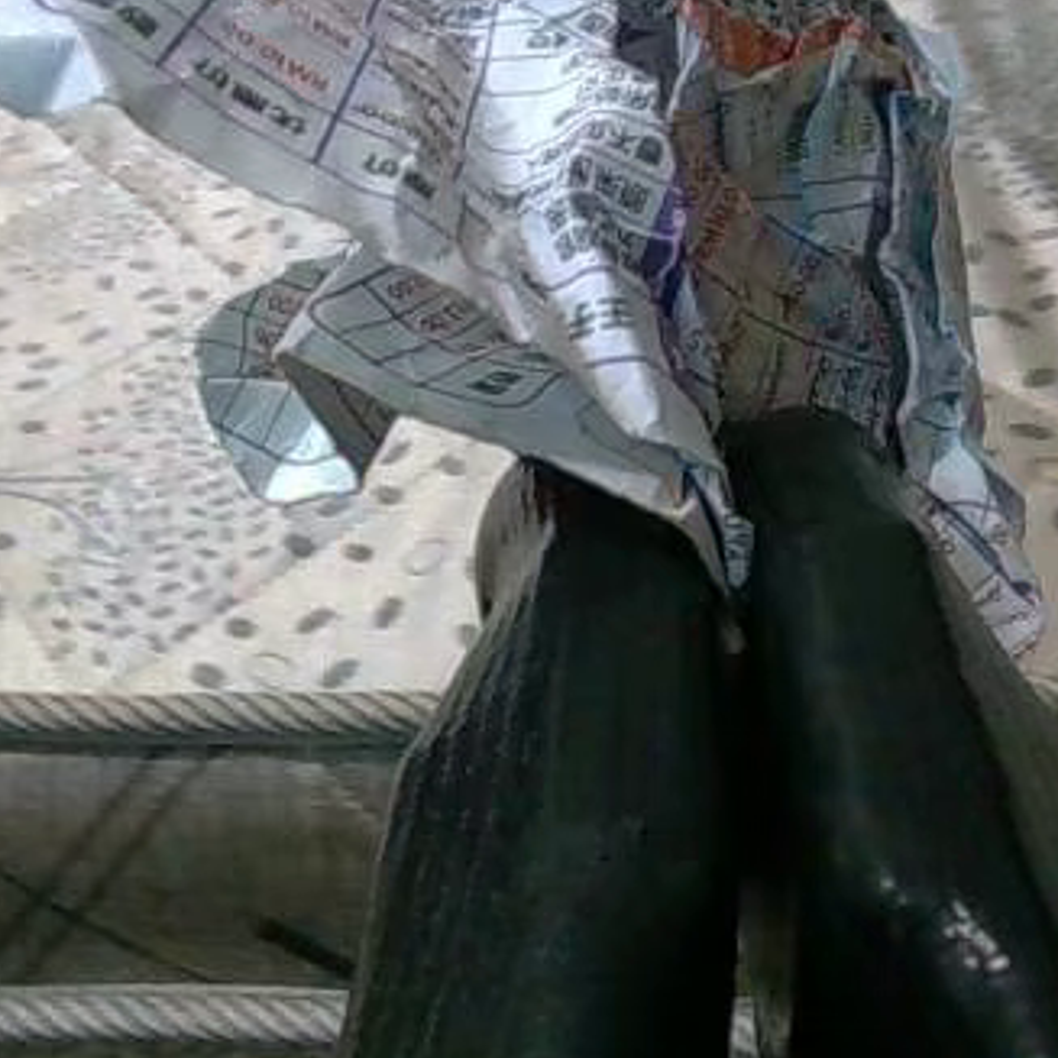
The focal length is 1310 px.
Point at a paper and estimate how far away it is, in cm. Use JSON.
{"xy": [619, 134], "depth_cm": 9.5}
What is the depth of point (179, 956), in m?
0.274
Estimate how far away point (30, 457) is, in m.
0.332
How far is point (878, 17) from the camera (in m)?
0.134
